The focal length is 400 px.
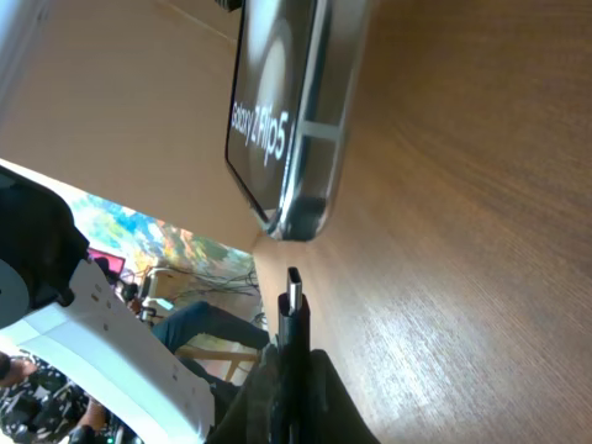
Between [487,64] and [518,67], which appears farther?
[487,64]

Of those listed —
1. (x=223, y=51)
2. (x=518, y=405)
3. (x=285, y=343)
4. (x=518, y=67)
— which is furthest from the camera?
(x=223, y=51)

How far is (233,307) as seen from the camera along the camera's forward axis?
2.532m

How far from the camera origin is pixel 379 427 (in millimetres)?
387

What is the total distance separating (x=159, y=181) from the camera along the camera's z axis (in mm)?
844

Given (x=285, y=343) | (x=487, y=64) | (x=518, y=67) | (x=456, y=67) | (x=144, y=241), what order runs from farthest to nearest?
1. (x=144, y=241)
2. (x=456, y=67)
3. (x=487, y=64)
4. (x=518, y=67)
5. (x=285, y=343)

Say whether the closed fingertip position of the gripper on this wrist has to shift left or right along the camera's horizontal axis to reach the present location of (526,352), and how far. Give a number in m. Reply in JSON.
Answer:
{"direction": "right", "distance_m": 0.164}

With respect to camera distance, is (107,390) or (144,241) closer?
(107,390)

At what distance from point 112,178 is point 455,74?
26.31 inches

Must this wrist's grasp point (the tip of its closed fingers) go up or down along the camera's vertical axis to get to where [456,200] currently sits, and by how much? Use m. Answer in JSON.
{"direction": "up", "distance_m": 0.056}

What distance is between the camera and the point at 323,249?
618 millimetres

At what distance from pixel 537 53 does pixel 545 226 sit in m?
0.179

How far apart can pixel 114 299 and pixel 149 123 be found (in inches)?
21.53

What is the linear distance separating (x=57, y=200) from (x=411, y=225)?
343mm

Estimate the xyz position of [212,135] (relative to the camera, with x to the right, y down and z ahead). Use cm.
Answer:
(-17.0, -17.8, 82.4)

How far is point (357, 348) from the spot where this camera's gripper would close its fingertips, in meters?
0.387

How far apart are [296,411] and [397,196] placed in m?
0.436

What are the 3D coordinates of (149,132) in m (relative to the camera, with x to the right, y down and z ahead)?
(-0.290, -0.178, 0.799)

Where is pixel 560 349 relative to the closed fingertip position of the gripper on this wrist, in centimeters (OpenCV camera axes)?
(17.6, 5.1, 16.9)

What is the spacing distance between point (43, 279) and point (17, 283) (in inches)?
0.82

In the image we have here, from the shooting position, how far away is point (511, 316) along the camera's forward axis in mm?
304

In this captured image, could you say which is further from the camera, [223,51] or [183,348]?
[183,348]

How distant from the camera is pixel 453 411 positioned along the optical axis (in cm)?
32.0

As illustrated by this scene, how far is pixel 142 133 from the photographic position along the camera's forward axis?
0.796 m

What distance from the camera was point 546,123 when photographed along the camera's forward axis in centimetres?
33.5

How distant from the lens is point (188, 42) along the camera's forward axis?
74.4 centimetres

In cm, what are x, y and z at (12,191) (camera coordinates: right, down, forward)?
(-18.9, -2.0, 26.9)
